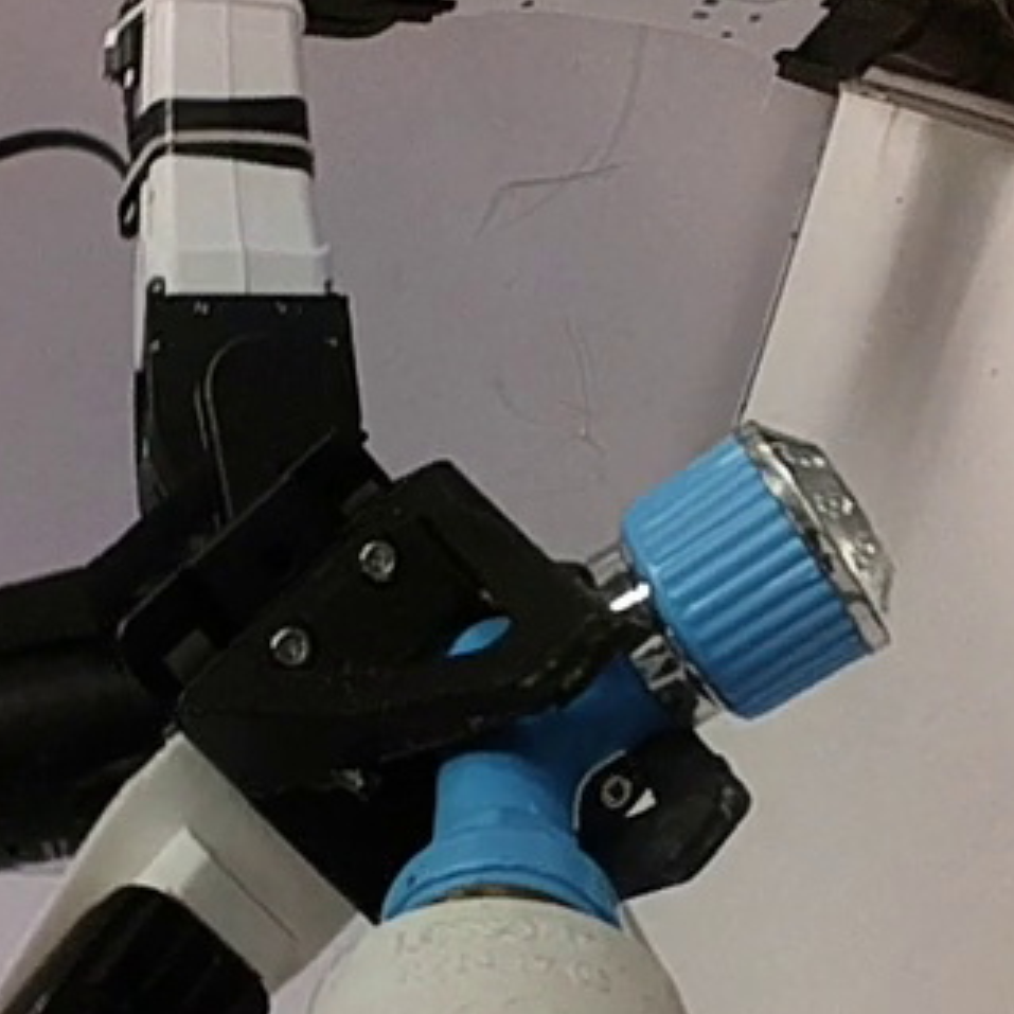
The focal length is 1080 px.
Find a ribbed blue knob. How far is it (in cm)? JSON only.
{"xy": [764, 611], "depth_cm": 13.9}
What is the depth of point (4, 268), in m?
0.609
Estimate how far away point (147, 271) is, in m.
0.277
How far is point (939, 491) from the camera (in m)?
0.607
